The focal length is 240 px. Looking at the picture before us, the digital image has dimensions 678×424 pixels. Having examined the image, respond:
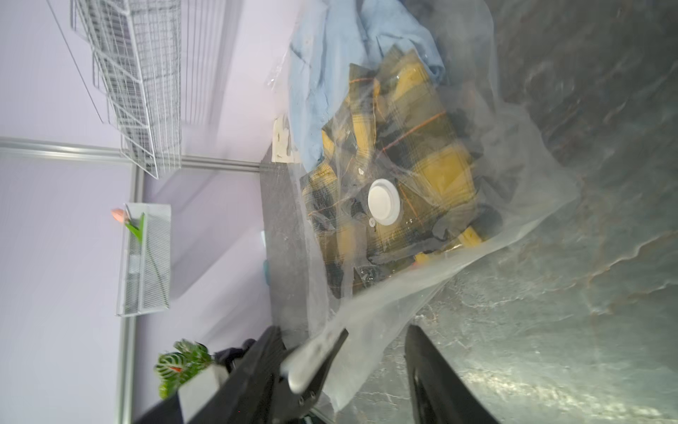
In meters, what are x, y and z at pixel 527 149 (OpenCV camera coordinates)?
(0.164, -0.047, 0.205)

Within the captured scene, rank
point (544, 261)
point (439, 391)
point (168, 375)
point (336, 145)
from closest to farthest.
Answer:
point (439, 391) → point (544, 261) → point (336, 145) → point (168, 375)

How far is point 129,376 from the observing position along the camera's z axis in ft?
2.15

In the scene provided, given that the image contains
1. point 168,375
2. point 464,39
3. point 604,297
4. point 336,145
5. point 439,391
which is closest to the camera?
point 439,391

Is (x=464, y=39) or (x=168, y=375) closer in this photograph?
(x=464, y=39)

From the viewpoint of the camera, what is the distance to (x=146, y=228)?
68.0 cm

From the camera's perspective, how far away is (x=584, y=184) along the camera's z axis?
0.18 metres

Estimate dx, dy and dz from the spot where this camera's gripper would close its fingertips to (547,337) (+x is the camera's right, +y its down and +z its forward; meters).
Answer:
(0.168, 0.049, 0.101)

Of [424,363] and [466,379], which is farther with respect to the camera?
[466,379]

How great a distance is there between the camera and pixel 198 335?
0.78 m

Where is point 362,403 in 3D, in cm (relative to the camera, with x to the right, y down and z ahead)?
(4.0, 30.5, 39.8)

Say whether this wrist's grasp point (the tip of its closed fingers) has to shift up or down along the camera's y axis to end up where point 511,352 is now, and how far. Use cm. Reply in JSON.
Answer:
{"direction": "down", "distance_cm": 7.2}

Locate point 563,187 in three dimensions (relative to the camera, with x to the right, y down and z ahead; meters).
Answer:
(0.177, -0.015, 0.187)

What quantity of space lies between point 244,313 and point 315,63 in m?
0.80

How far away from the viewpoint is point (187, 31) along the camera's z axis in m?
0.49

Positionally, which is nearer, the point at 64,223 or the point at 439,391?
the point at 439,391

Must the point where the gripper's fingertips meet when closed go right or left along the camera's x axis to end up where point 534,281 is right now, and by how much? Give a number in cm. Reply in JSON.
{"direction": "right", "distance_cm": 16.2}

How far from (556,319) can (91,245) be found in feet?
3.38

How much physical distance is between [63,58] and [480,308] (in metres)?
0.83

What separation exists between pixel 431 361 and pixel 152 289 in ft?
2.65

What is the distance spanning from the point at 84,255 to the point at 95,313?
157 millimetres

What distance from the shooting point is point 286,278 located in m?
0.70

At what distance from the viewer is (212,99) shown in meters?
0.66

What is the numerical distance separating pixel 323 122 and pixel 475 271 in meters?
0.31

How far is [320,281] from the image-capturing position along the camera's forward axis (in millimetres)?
496

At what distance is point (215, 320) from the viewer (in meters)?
0.81

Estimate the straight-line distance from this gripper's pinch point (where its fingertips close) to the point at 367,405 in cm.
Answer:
38.6
